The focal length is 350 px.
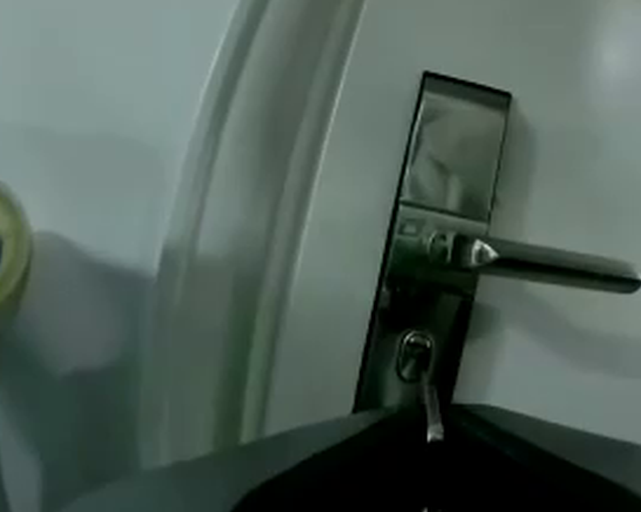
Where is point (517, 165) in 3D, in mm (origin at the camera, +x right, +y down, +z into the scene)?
(138, -65, 219)

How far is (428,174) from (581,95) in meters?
0.14

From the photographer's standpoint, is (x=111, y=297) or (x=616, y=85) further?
(x=111, y=297)

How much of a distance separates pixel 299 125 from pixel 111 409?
302 millimetres

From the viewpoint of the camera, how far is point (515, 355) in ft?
0.74

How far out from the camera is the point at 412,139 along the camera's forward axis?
8.88 inches

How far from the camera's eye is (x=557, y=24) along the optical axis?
20.7cm

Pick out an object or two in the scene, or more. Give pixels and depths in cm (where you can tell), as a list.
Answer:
- keyhole [409, 355]: 22.8 cm
- key [433, 416]

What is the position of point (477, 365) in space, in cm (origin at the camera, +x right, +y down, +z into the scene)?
(10.8, 8.0, 23.0)

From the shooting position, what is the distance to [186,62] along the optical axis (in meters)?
0.29

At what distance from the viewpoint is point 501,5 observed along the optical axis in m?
0.22

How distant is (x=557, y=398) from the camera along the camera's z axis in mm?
218

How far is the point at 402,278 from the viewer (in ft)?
0.74

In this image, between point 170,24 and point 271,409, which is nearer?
point 271,409

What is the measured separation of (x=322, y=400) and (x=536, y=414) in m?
0.16

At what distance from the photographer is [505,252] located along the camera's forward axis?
163 millimetres

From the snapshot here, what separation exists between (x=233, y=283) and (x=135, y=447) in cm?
19.3

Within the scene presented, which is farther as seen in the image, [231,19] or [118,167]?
[118,167]
